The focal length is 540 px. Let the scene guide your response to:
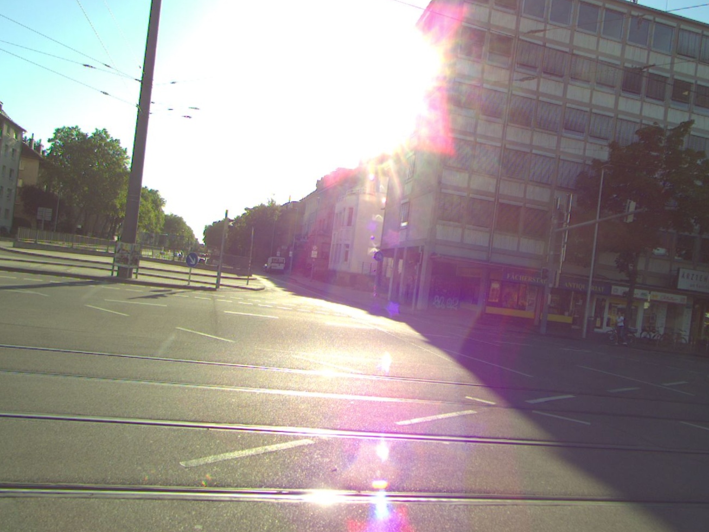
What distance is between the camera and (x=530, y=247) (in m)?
31.7

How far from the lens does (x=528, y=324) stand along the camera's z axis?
104ft

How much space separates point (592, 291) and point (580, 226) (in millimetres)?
7427

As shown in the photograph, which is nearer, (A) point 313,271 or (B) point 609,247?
(B) point 609,247

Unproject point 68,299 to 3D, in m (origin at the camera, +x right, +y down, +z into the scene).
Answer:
(-6.97, 0.79, 13.26)

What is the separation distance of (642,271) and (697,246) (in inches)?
170

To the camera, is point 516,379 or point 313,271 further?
point 313,271

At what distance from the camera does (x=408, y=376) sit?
8970mm

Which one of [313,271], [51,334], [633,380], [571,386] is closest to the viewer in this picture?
[51,334]

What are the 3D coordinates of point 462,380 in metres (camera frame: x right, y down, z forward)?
(1.89, 1.93, 9.24)

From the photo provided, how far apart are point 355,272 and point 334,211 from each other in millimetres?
20522

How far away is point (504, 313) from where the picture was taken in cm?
3139

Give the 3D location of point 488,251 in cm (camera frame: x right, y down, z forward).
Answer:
(786, -80, 3112)

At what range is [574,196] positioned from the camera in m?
32.1

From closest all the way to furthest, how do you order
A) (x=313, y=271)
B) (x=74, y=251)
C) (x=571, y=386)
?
(x=571, y=386) < (x=74, y=251) < (x=313, y=271)

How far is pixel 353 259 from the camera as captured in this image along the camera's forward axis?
54.4 meters

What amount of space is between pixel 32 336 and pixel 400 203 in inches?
1231

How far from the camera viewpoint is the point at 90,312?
37.7ft

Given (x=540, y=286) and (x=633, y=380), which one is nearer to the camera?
(x=633, y=380)

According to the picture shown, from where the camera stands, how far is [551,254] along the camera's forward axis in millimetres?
26723

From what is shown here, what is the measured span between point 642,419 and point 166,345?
25.0 feet

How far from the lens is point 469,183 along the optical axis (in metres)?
30.9

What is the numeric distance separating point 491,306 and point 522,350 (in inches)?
598
